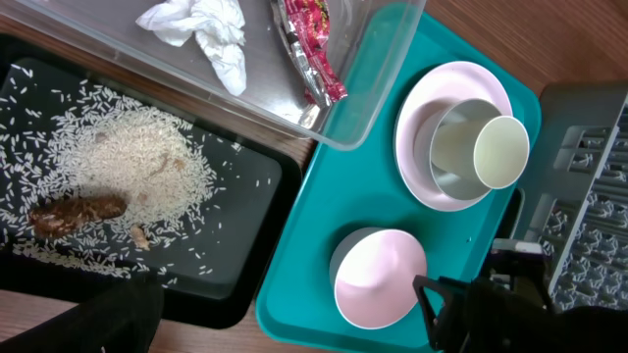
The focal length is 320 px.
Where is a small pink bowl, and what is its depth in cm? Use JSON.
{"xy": [378, 258], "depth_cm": 40.1}
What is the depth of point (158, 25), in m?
0.25
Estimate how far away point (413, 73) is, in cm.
38.4
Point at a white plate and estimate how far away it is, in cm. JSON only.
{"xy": [458, 81], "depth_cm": 39.7}
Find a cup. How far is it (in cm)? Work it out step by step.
Position in the image: (481, 146)
Edge pixels: (441, 126), (526, 161)
Apparent size = √((526 - 441)² + (161 - 126)²) = 92 px
Actual size ≈ 9.6 cm
Distance from the camera = focal length · actual size / apparent size = 320 · 9.6 / 92 = 33.4 cm
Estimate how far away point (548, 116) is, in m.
0.45
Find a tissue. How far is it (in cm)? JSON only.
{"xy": [210, 19], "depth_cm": 24.6}
